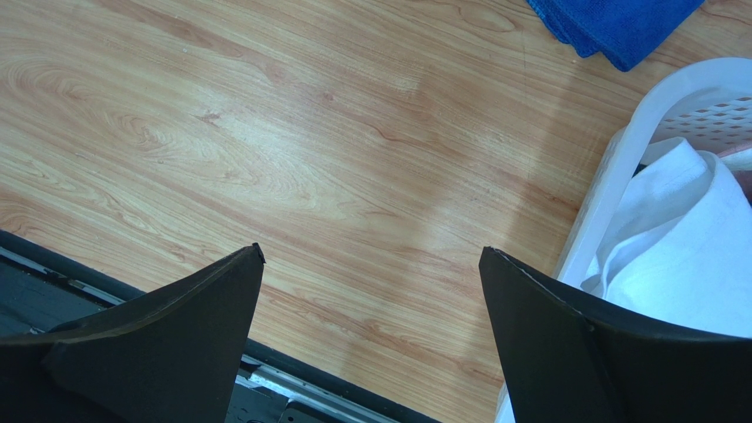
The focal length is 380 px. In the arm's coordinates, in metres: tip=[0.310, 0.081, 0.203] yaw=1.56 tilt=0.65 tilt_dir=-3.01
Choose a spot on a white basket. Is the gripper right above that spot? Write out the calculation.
White basket: at (617, 168)
Where the gripper would land: (396, 179)
Error right in the picture ≈ 0.127 m
Error up in the picture ≈ 0.024 m
Picture right, in the arm's axes = (cos(yaw), sin(yaw)) = (cos(1.56), sin(1.56)) = (0.011, 1.000)
Picture up, in the arm's axes = (-sin(yaw), cos(yaw)) = (-1.000, 0.011)
Move = error right × picture right + error up × picture up = 0.127 × (0.011, 1.000) + 0.024 × (-1.000, 0.011) = (-0.023, 0.127) m
Target = tip + move = (0.310, 0.081) + (-0.023, 0.127) = (0.287, 0.208) m
Length of the move = √((-0.023)² + 0.127²) = 0.129 m
Lined up (within 0.02 m)? 0.129 ≥ 0.02, so no
